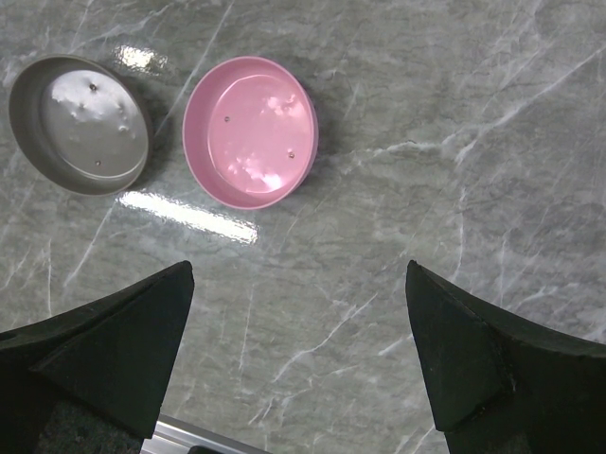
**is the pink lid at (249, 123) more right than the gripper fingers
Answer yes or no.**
no

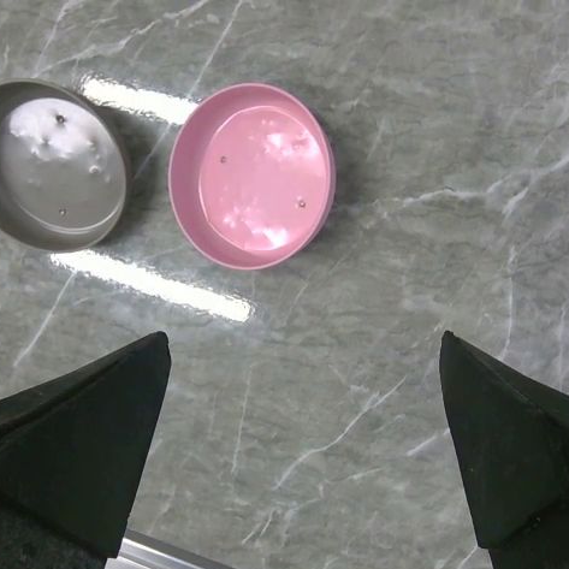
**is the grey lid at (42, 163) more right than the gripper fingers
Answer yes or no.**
no

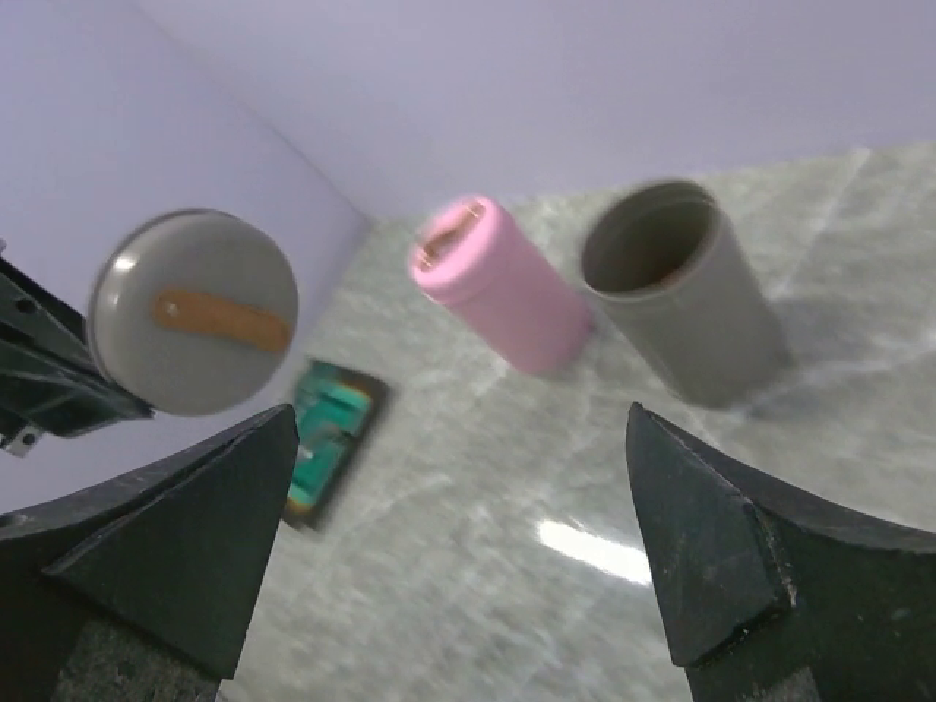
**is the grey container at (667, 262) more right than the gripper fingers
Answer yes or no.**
yes

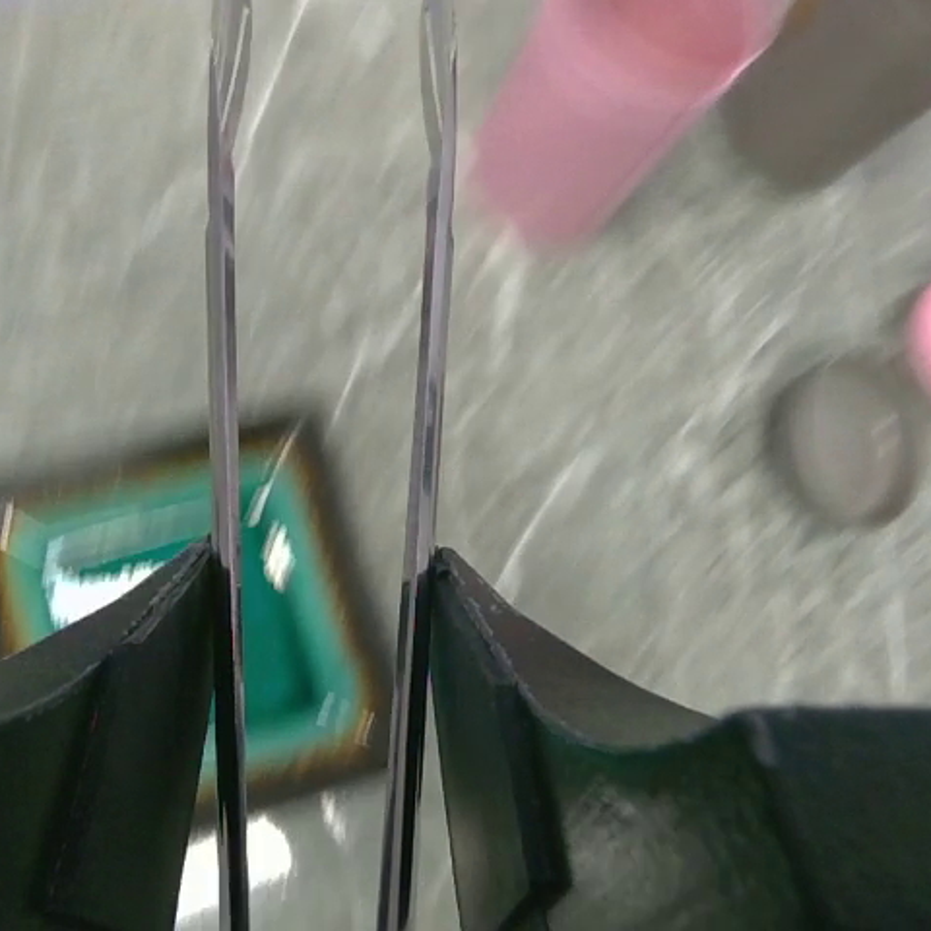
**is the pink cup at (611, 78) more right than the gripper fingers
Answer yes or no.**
yes

